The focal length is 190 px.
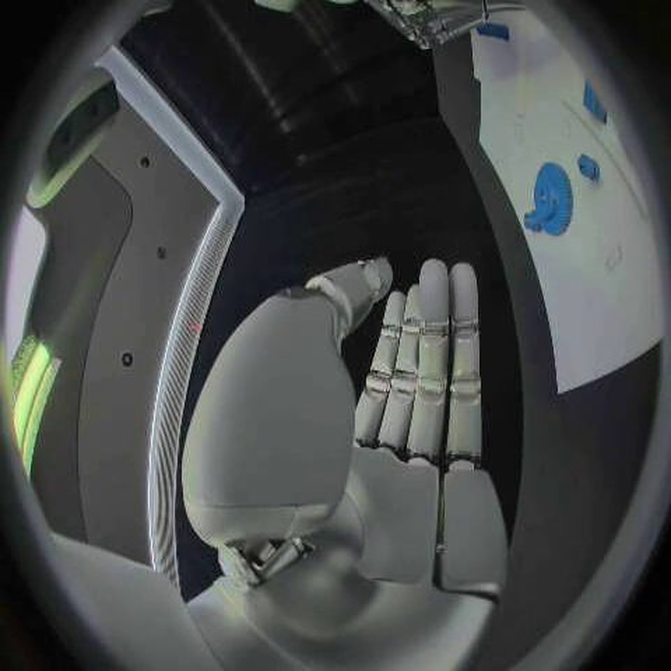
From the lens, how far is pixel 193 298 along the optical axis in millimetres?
1134

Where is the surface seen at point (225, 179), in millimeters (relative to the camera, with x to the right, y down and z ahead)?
(-982, -1087, 1256)

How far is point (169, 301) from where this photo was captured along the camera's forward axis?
1031 mm

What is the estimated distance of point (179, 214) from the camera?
1.023 m

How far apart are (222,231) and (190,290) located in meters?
0.468

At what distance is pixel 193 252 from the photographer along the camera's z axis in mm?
1153

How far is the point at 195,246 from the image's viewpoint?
1155 millimetres

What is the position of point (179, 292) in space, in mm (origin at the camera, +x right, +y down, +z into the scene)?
(-1179, -250, 1091)

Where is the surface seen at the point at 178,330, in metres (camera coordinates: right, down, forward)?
(-1.140, -0.024, 1.054)

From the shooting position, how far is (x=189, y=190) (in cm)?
105.0

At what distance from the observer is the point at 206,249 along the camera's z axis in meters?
1.195

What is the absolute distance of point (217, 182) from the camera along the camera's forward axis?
1206 mm

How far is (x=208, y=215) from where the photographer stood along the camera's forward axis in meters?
1.217
